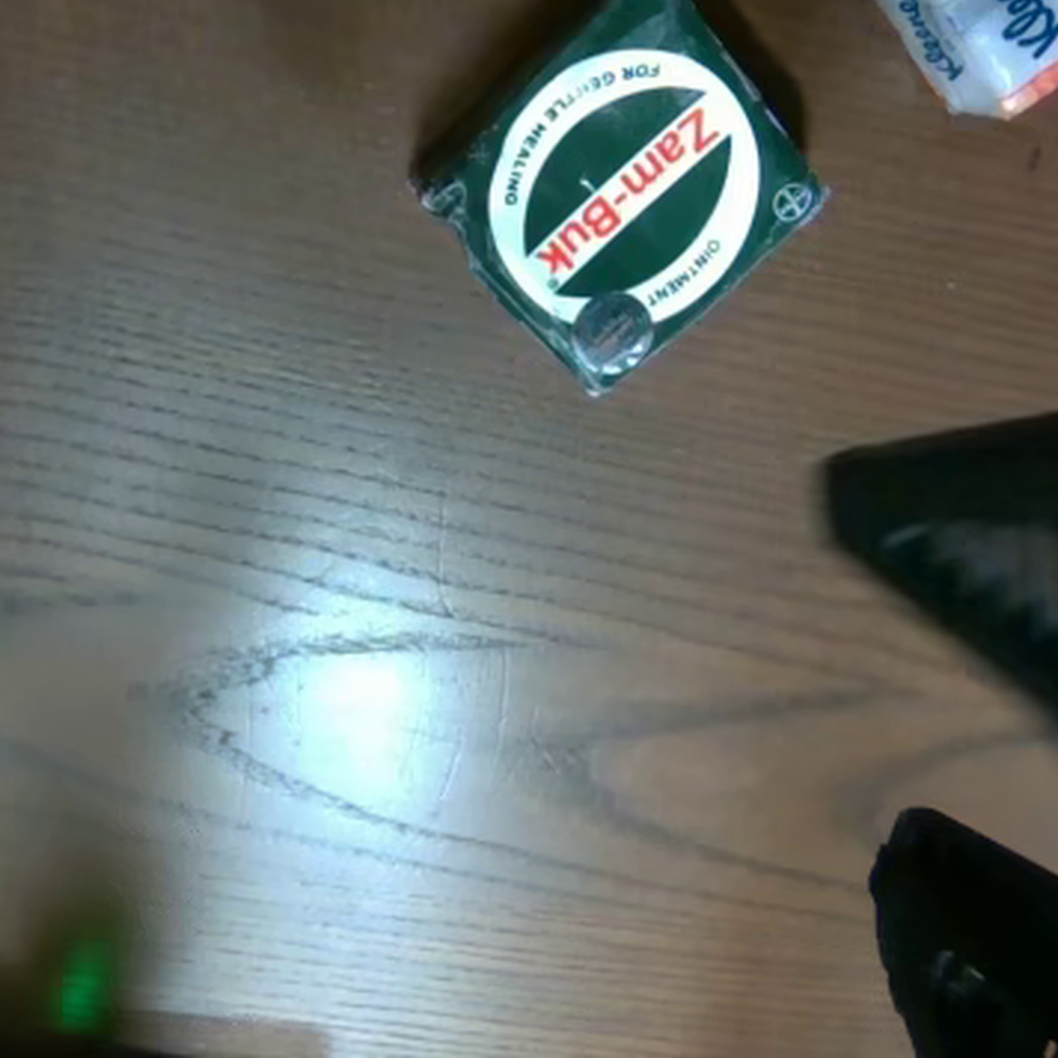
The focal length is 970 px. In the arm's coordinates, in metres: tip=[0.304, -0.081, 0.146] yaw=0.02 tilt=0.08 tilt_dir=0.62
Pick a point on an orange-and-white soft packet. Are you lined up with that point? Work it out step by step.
Orange-and-white soft packet: at (1000, 43)
Where the gripper would land: (360, 404)
Gap right in the image ≈ 0.124 m
Gap up in the image ≈ 0.083 m
Image right, in the arm's axes = (cos(yaw), sin(yaw)) = (cos(0.02), sin(0.02)) = (1.000, 0.020)
Image up, in the arm's axes = (-sin(yaw), cos(yaw)) = (-0.020, 1.000)
Move = gap right × image right + gap up × image up = 0.124 × (1.000, 0.020) + 0.083 × (-0.020, 1.000) = (0.122, 0.085) m
Goal = tip + move = (0.304, -0.081) + (0.122, 0.085) = (0.426, 0.004) m
Distance to move = √(0.122² + 0.085²) = 0.149 m
Lined up (within 0.02 m)? 0.149 ≥ 0.02, so no
